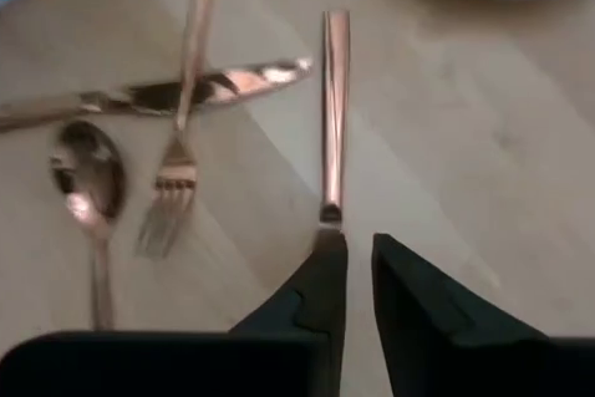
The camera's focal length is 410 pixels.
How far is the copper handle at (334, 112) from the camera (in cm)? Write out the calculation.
Physical span ~ 11.8 cm
Edges: (333, 223), (336, 10)
Span in the image = sqrt((336 - 333)**2 + (223 - 10)**2) = 213 px
Distance from the camera = focal length * physical span / span in the image = 410 * 11.8 / 213 = 22.7 cm
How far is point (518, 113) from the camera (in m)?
0.217
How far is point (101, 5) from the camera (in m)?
0.224
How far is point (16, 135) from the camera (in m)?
0.211
